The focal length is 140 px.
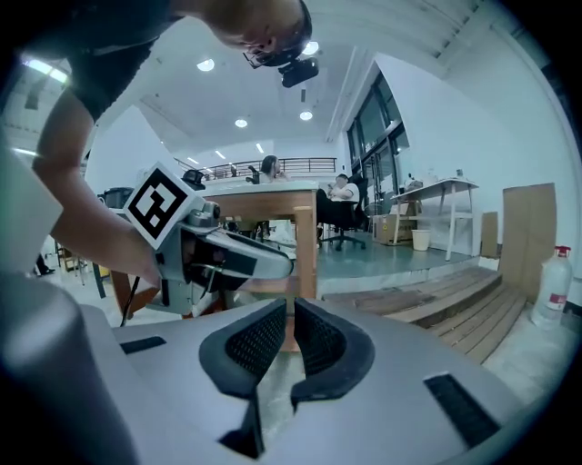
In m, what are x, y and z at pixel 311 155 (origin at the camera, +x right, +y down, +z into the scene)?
(1.064, -3.582, 6.489)

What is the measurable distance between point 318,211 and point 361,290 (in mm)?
1196

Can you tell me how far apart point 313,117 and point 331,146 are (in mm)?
1809

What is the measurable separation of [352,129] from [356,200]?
17.669 feet

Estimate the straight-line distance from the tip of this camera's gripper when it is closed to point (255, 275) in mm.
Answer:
32

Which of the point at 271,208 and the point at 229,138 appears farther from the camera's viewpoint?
the point at 229,138

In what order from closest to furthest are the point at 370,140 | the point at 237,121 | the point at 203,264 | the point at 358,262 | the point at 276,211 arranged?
the point at 203,264, the point at 276,211, the point at 358,262, the point at 370,140, the point at 237,121

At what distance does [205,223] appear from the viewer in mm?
122

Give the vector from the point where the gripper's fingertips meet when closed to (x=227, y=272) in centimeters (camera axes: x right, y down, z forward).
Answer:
(-5.3, -0.9, 1.3)

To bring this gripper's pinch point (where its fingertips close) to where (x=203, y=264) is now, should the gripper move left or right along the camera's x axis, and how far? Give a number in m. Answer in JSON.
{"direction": "left", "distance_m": 0.077}

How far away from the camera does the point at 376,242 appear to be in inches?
86.10

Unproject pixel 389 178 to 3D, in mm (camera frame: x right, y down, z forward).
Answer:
(2633, -1257, 3055)

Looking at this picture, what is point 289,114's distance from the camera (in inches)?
200.76

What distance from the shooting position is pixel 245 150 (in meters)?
6.315

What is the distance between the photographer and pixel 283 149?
21.329ft

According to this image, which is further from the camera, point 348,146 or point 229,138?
point 229,138

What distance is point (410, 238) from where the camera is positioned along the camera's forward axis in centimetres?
181.4

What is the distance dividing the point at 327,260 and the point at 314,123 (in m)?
6.925

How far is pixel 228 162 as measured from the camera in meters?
6.401

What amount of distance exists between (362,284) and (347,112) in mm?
6105

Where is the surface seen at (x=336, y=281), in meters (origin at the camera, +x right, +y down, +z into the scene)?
(0.279, 0.342, 0.780)

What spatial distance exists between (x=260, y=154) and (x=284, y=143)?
1.387 meters

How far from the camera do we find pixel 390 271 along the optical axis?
80.1cm

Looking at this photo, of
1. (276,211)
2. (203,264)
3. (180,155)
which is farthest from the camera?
(180,155)

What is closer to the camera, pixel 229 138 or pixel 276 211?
pixel 276 211

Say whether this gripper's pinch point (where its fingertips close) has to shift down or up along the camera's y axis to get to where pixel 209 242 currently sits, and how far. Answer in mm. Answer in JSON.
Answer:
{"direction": "up", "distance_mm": 38}

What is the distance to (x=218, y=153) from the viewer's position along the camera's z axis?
6147 mm
